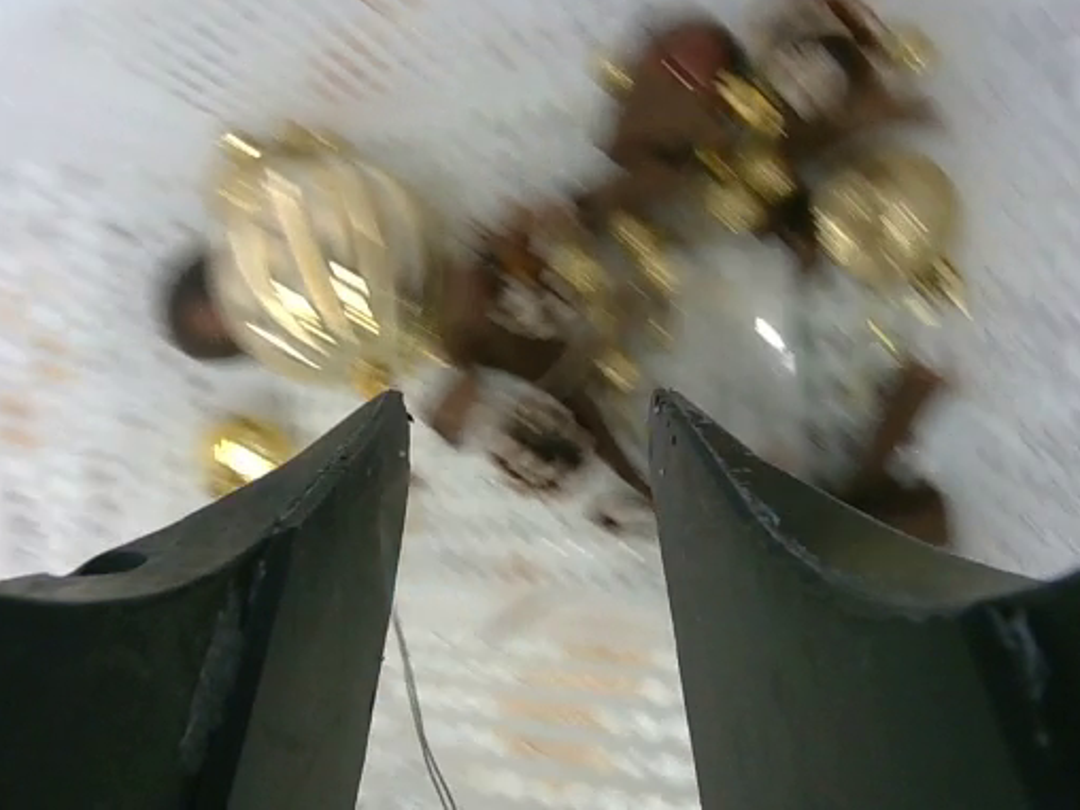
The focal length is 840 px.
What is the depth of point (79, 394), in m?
0.402
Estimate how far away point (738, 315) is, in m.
0.270
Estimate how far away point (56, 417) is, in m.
0.410
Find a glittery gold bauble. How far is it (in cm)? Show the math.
Pixel: (887, 215)
Edges: (857, 162), (920, 273)
Span in pixels = sqrt((920 - 857)**2 + (273 - 162)**2) = 128 px
Physical span ~ 3.4 cm
Distance = focal length * physical span / span in pixels = 840 * 3.4 / 128 = 22.3 cm
